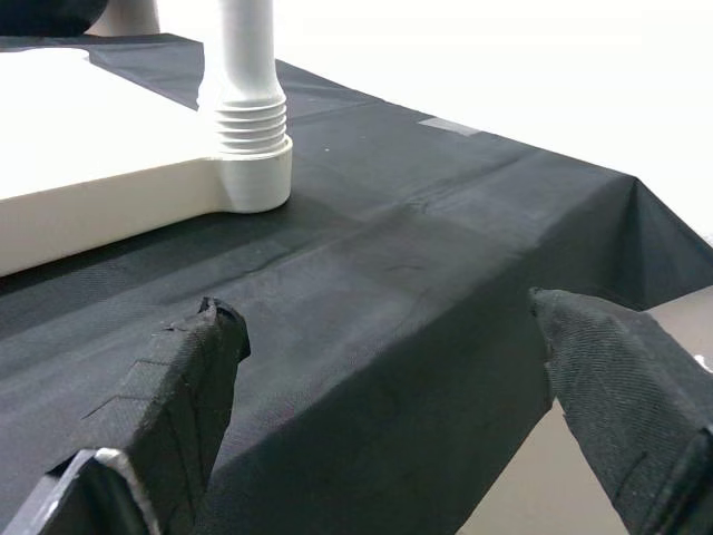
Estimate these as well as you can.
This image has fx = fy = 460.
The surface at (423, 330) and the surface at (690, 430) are 6.0 inches apart.
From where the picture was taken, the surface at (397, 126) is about 19.8 inches away.
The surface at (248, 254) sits 9.8 inches from the camera.
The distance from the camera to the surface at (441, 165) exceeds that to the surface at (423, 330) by 7.5 inches.
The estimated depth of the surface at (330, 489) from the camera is 6.6 inches.
